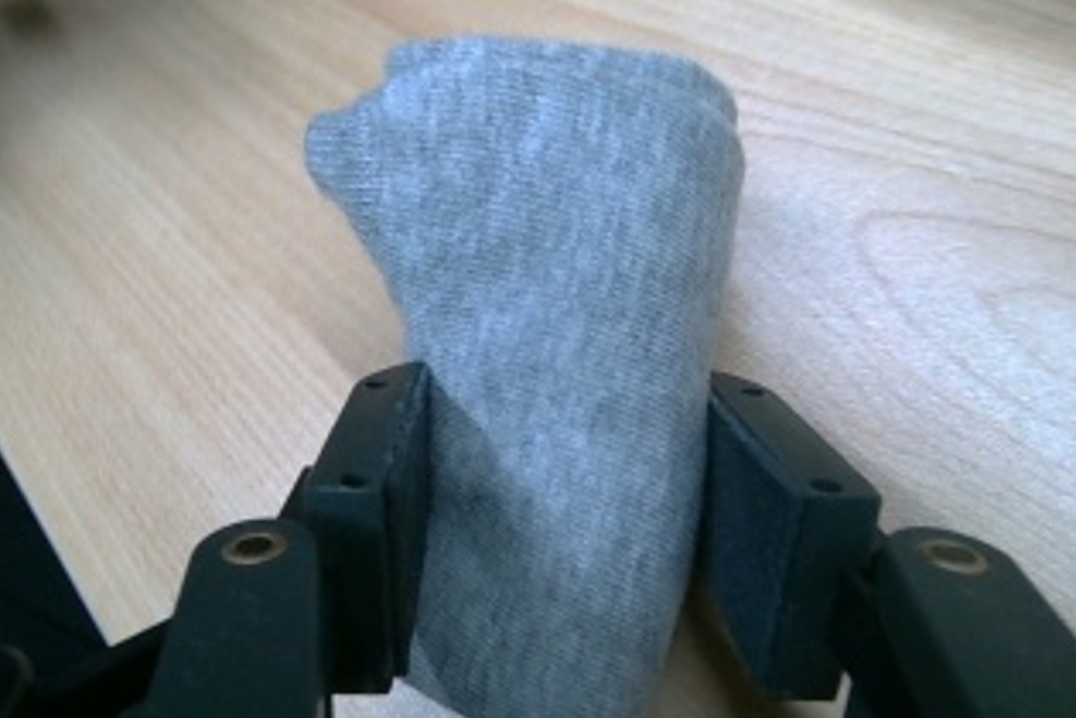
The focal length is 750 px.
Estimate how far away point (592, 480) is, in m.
0.08
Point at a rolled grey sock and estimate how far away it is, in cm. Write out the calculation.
Pixel: (548, 405)
Edge pixels: (454, 710), (538, 42)
Size in the image = sqrt((538 - 454)**2 + (710 - 42)**2) = 673 px
True size ~ 7.9 cm
Distance from the camera = focal length * true size / size in the image = 750 * 7.9 / 673 = 8.8 cm
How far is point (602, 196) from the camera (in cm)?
8.5
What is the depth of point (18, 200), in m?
0.20
